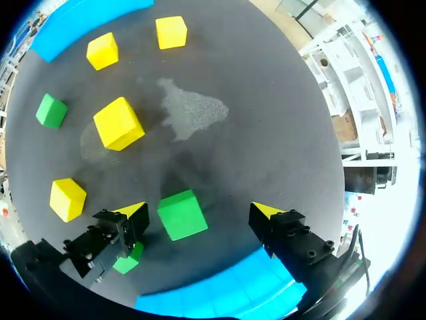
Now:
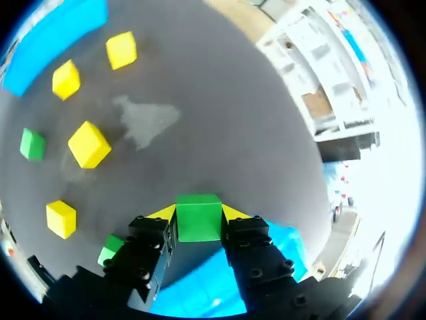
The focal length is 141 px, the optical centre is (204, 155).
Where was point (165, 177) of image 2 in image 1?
[201, 176]
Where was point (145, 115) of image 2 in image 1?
[190, 104]
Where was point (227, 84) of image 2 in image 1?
[277, 90]
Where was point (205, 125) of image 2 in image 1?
[252, 129]
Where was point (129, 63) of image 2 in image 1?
[178, 46]
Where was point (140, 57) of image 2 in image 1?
[188, 43]
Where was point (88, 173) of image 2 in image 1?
[110, 154]
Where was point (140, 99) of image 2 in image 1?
[186, 86]
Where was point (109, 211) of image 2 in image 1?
[126, 202]
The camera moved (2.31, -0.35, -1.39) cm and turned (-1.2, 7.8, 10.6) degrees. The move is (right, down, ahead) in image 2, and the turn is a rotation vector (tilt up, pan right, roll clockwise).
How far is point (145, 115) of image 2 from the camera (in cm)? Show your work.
Match in image 1: (190, 104)
Lens distortion: too large to triangulate
Depth ≈ 13.5 cm
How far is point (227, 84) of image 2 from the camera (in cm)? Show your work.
Match in image 1: (277, 90)
Lens distortion: too large to triangulate
Depth ≈ 16.4 cm
